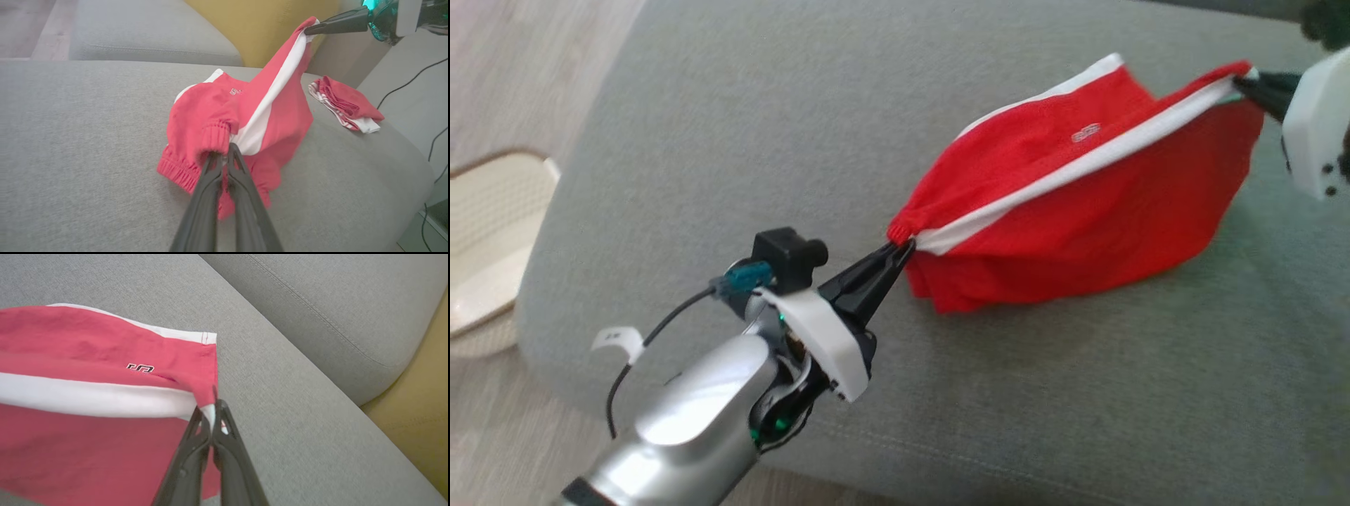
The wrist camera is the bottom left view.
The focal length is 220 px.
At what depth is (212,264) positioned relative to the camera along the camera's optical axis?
1.526 ft

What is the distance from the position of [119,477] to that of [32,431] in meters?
0.083

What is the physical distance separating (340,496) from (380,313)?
13.90 inches

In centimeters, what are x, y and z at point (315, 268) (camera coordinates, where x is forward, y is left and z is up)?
(42.7, -17.1, 21.0)

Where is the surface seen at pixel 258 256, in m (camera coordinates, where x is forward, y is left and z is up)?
(0.429, -0.066, 0.236)

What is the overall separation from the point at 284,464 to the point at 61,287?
33.6cm

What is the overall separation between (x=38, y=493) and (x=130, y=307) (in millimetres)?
219

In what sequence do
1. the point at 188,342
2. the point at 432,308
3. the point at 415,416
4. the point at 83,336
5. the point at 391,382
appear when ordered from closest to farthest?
the point at 83,336 < the point at 188,342 < the point at 415,416 < the point at 391,382 < the point at 432,308

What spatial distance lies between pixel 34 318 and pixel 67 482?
165 mm

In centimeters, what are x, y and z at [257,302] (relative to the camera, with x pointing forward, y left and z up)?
(45.2, -6.6, 15.6)

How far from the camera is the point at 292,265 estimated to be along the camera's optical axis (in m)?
0.425

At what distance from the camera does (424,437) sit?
14.58 inches

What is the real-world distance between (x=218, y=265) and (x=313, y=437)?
0.382 metres

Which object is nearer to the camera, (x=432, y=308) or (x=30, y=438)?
(x=30, y=438)

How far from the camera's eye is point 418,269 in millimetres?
512

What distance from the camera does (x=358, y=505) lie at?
247 mm

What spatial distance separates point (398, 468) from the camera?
0.973 ft

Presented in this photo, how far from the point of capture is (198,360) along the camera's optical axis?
0.255m

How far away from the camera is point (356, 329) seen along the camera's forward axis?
0.412 metres

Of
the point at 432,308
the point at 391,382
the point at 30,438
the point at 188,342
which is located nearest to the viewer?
the point at 30,438

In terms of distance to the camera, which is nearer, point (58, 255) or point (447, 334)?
point (58, 255)

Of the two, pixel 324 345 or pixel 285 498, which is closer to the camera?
pixel 285 498

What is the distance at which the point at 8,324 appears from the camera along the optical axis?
0.648 ft
